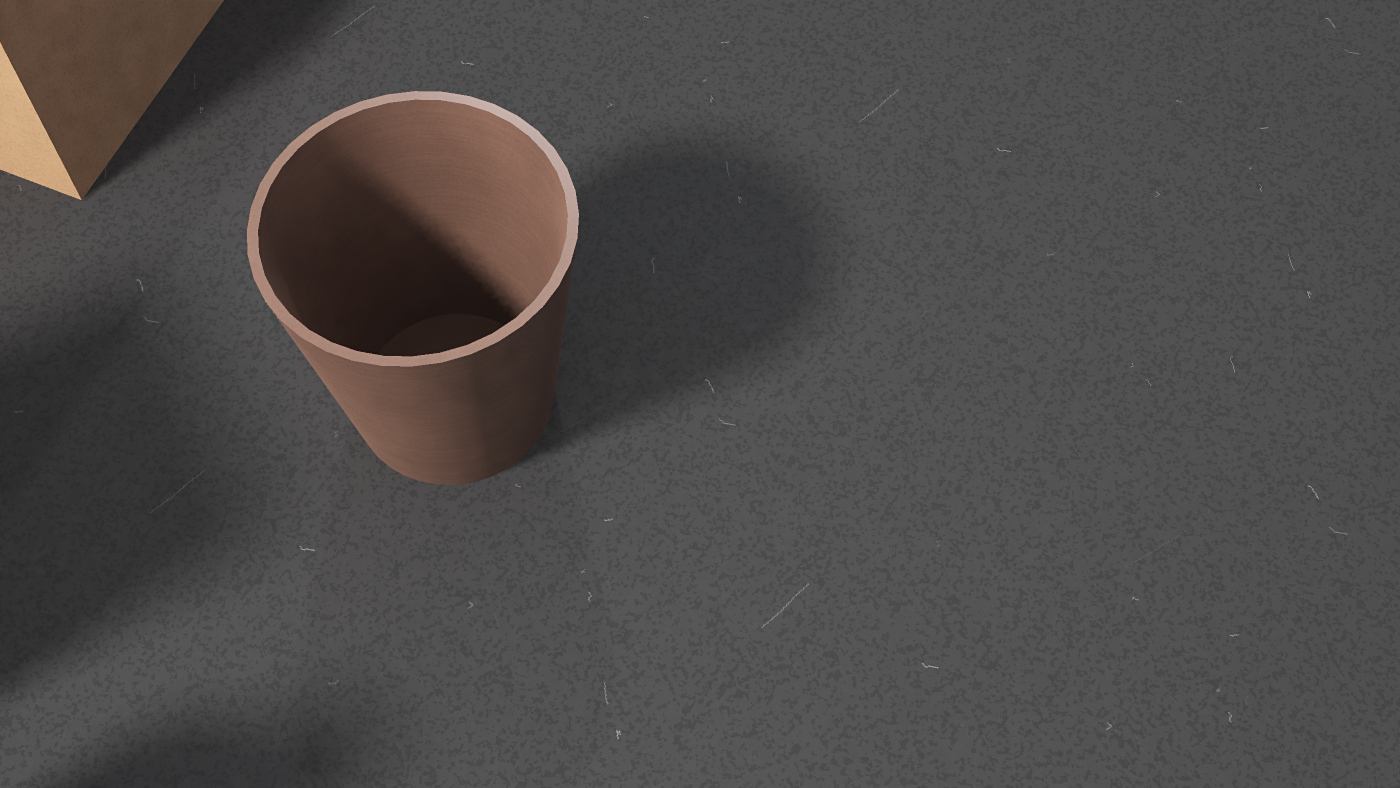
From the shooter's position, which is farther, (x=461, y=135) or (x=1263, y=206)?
(x=1263, y=206)

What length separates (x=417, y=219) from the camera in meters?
0.544

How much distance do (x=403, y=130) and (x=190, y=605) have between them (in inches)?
6.15

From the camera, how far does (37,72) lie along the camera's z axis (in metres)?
0.558

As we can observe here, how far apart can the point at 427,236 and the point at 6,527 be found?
0.514 feet

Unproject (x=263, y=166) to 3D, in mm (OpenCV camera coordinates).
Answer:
(-150, -78, 614)

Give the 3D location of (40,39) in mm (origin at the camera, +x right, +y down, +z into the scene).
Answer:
(-204, -110, 553)

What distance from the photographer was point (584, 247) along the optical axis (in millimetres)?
599

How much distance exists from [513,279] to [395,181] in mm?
50

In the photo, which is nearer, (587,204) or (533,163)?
(533,163)

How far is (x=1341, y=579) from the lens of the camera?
54.3cm

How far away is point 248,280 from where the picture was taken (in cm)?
59.2

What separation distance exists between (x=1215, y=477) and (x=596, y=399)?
19.6 centimetres

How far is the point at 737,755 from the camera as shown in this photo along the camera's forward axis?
0.516 metres

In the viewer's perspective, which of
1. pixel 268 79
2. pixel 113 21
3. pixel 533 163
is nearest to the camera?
pixel 533 163

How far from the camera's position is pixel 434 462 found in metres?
0.536

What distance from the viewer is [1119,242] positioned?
0.601 metres
